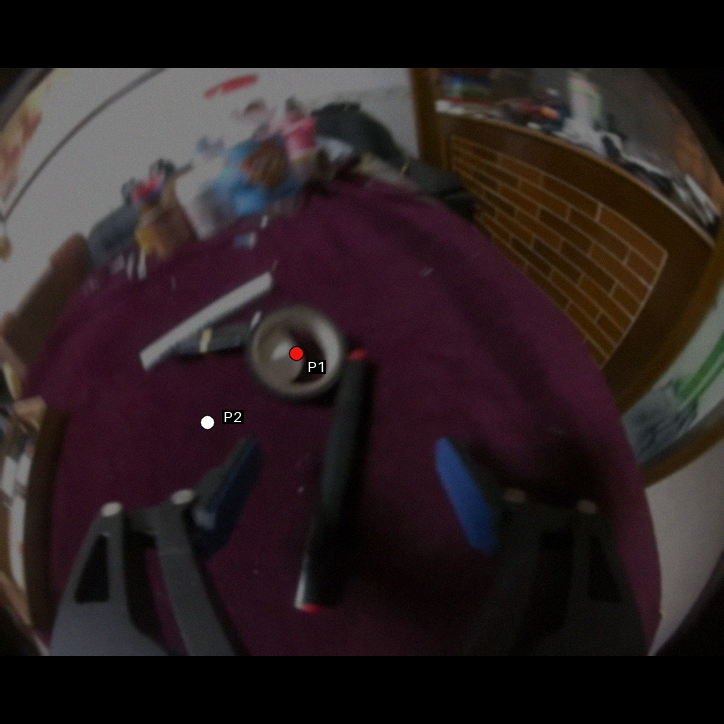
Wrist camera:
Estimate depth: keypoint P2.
Roughly 6.7 in
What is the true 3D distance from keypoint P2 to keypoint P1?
Roughly 3.1 in
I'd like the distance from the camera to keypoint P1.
Roughly 6.6 in
